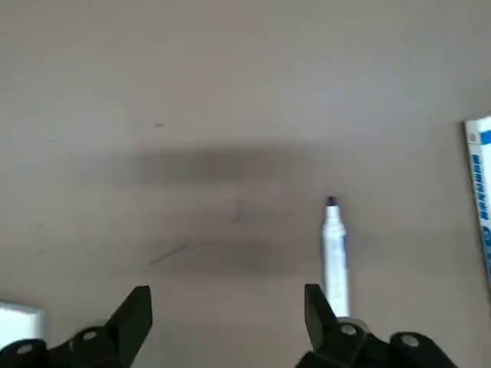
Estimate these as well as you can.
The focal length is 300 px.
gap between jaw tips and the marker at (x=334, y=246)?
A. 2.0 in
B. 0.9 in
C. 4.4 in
C
